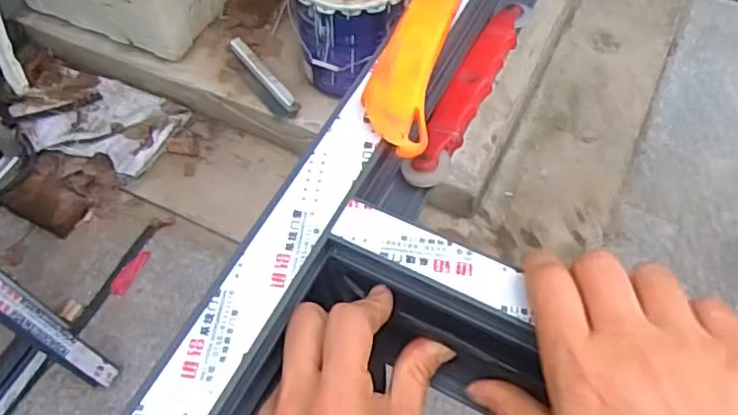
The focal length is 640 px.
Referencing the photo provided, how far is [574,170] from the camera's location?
167.9cm

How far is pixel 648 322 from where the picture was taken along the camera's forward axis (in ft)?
0.923

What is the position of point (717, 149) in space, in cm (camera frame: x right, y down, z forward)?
(89.2, -15.4, 173.0)

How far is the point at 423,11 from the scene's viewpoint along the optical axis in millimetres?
402

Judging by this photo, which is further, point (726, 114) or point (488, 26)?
point (726, 114)

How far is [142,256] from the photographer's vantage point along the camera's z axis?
1.577 meters

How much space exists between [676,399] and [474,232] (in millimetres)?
1330

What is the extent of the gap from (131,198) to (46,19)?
628 millimetres

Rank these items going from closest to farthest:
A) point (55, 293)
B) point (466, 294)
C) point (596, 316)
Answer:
point (596, 316)
point (466, 294)
point (55, 293)

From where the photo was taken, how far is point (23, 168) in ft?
5.353

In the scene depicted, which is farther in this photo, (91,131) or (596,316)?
(91,131)

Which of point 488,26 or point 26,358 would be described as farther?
point 26,358

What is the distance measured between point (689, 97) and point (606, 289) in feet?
5.762

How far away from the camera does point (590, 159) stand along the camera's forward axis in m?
1.702

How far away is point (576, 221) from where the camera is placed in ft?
5.257

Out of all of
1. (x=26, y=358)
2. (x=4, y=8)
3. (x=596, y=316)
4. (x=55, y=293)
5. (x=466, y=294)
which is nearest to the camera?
(x=596, y=316)

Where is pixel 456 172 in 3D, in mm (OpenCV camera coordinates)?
(203, -84, 1538)

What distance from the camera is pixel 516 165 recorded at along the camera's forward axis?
1.680 meters

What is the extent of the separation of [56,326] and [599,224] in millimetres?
1259

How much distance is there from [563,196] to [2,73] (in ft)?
5.054

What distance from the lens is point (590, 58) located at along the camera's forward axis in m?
1.913

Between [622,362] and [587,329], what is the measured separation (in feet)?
0.063

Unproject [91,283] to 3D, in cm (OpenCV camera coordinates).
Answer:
(-67.8, 18.4, 150.7)
